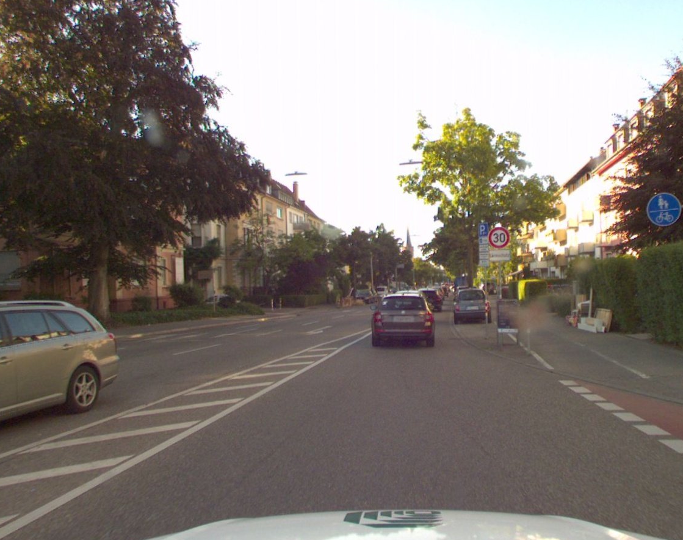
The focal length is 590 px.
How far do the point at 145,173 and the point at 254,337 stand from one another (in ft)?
35.2

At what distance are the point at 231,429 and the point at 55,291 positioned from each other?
94.9 ft

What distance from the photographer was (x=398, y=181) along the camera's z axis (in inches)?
1354

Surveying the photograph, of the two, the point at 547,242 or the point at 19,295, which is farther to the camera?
the point at 547,242

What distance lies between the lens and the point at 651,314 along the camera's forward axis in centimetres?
1467

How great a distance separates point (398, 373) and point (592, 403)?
3.96 m

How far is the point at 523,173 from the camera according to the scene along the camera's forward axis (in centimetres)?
3083

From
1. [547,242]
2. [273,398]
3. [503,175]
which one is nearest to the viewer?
[273,398]

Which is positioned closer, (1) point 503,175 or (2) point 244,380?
(2) point 244,380

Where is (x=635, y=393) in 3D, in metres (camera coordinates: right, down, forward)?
(4.48, 1.84, 8.62)

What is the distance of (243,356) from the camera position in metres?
14.7

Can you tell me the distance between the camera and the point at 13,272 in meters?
29.0

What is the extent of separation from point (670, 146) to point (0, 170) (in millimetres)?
23775

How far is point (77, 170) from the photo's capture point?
24831mm

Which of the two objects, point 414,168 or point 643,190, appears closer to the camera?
point 643,190

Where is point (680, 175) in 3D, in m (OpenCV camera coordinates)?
(11.90, -3.27, 19.96)

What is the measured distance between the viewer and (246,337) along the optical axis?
2124 centimetres

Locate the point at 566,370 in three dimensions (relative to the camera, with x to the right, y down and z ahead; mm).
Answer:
(4383, 1914, 11114)

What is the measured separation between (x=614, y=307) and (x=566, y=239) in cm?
4801

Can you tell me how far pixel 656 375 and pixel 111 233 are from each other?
21.8 metres

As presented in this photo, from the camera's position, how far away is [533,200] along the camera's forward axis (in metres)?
26.7

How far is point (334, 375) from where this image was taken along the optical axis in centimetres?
1080

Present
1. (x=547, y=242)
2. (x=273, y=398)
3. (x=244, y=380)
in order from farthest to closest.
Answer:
(x=547, y=242) → (x=244, y=380) → (x=273, y=398)
